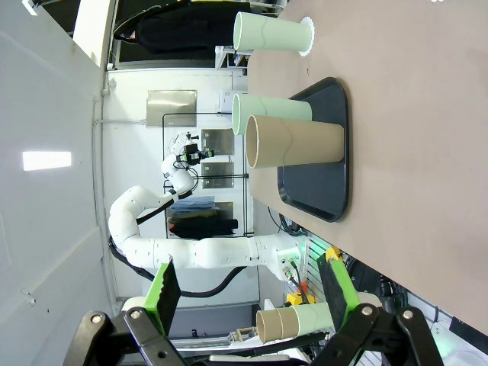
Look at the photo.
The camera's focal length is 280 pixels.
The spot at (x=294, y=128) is 100 millimeters above the tabletop.
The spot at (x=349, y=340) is 216 millimeters above the tabletop.
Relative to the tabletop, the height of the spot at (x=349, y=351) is 219 millimeters.
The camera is 264 millimeters above the tabletop.
